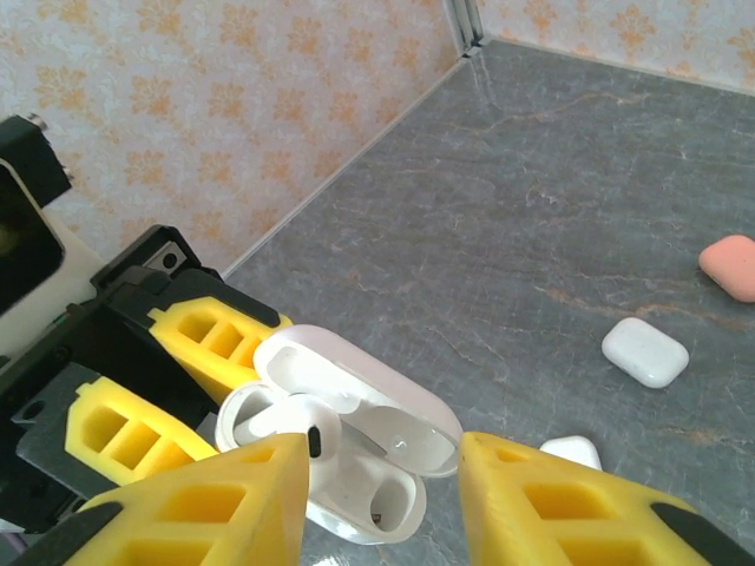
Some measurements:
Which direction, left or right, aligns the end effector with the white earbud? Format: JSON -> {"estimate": "left"}
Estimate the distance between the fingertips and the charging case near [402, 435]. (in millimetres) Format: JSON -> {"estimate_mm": 31}
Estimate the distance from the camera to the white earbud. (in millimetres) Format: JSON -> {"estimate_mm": 116}
